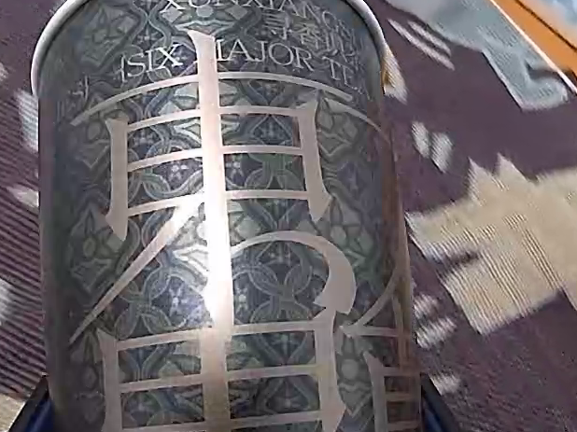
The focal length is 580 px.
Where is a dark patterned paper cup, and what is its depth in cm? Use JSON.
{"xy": [230, 323], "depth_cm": 8.8}
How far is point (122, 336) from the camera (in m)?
0.094
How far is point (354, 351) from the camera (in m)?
0.091
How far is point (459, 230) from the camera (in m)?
0.257
